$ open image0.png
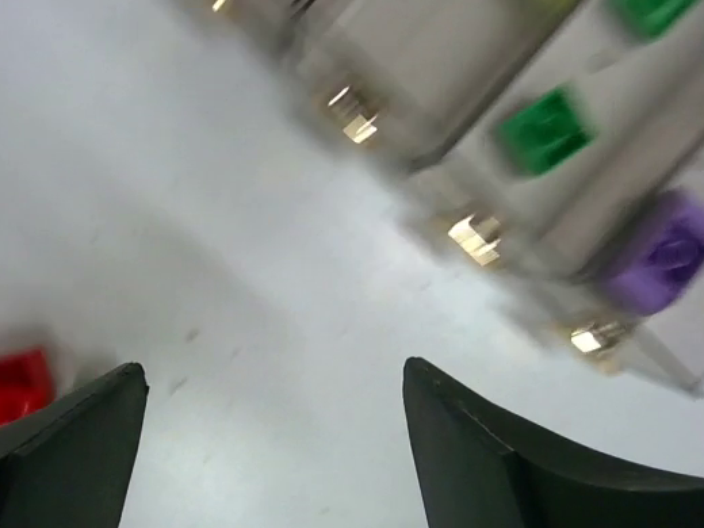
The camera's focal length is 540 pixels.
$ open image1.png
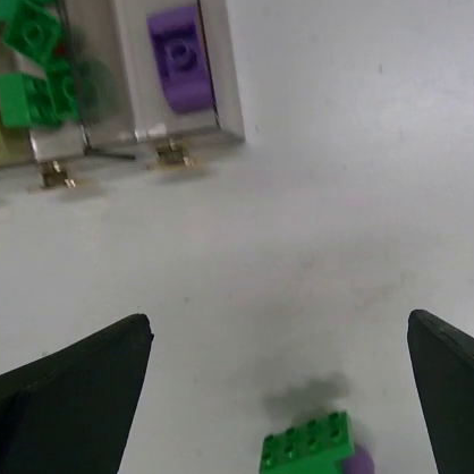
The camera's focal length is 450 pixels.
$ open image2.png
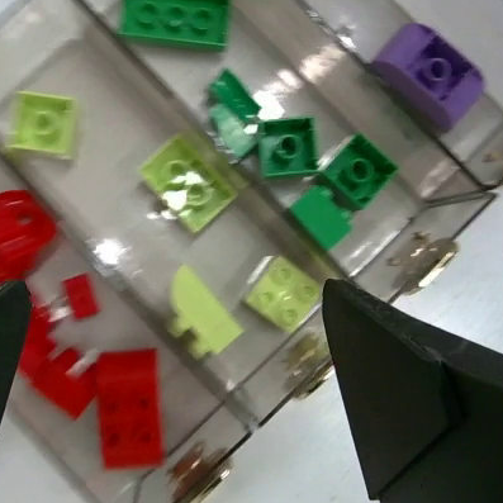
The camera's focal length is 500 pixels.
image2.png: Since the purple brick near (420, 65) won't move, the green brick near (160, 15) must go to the right in the image to meet it.
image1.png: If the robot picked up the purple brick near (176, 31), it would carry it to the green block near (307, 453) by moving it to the right in the frame.
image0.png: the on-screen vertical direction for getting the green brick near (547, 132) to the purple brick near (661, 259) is down
